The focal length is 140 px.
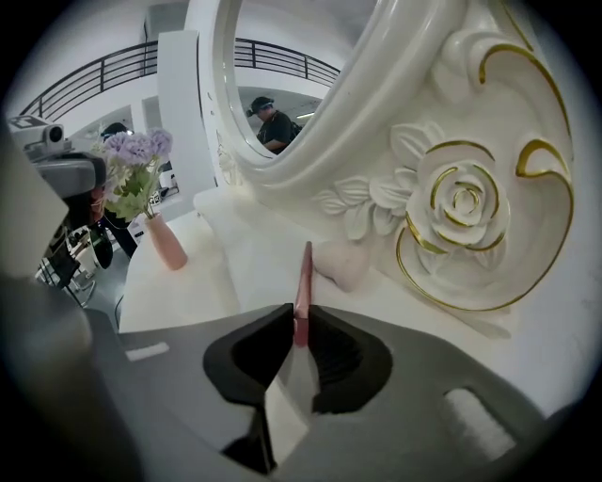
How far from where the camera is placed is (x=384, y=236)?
0.111 m

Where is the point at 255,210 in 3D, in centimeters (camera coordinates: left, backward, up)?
(9.2, -27.7, 5.6)

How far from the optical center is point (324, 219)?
16.7 cm

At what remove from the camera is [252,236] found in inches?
8.20

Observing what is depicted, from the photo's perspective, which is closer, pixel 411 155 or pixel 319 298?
pixel 411 155

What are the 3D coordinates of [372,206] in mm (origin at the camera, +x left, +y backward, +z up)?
(-61, -111, 27)

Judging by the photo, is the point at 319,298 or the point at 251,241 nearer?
the point at 319,298

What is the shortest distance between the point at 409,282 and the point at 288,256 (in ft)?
0.425

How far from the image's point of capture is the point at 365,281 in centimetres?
13.0

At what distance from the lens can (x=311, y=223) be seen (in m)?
0.188

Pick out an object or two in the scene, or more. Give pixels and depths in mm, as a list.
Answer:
- pink vase (167, 246): 249 mm
- pale pink sponge (345, 265): 121 mm
- pink makeup stick (303, 273): 136 mm

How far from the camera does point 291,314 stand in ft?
0.319

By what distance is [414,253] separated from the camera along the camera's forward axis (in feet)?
0.297

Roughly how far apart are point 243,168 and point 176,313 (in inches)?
12.14

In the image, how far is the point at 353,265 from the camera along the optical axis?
0.120 metres

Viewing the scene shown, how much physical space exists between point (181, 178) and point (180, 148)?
0.185 m

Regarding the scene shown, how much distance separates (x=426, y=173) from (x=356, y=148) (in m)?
0.054
